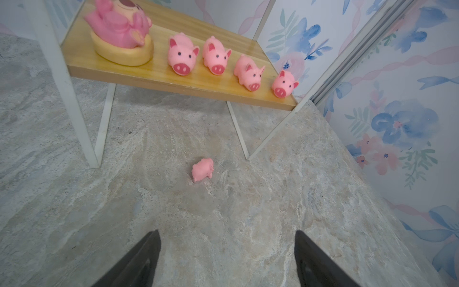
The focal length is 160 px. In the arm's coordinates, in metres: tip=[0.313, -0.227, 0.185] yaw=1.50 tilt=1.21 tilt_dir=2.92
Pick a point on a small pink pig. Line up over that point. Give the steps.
Small pink pig: at (182, 54)
Spot straight below the gripper: (179, 269)
Gap right in the picture: about -0.055 m
Gap up in the picture: about 0.156 m
Picture right, in the arm's axes = (cos(yaw), sin(yaw)) = (cos(1.50), sin(1.50)) = (0.071, 0.997)
Picture up, in the arm's axes = (-sin(yaw), cos(yaw)) = (-0.997, 0.071)
Move = gap right * picture right + gap up * picture up = -0.055 * (0.071, 0.997) + 0.156 * (-0.997, 0.071) = (-0.159, -0.044) m
Goal = tip + move = (0.313, -0.227) + (-0.159, -0.044) = (0.154, -0.271) m
Length of the move = sqrt((-0.159)^2 + (-0.044)^2) = 0.165 m
Lined up before the move (within 0.02 m)? 0.165 >= 0.02, so no
